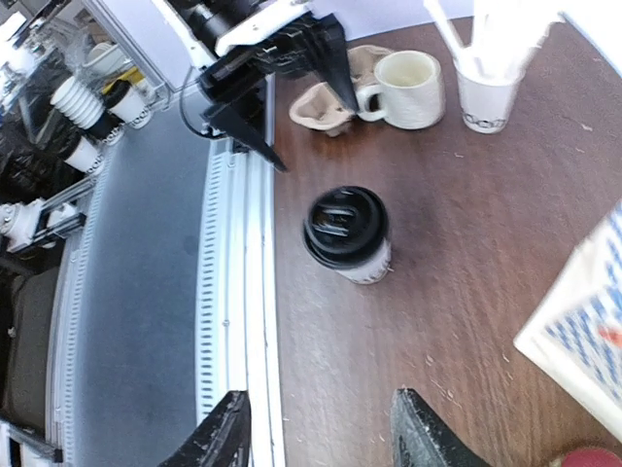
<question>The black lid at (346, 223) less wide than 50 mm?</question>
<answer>Nope.</answer>
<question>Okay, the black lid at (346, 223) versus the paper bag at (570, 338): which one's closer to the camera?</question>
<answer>paper bag</answer>
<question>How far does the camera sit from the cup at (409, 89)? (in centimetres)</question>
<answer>40.9</answer>
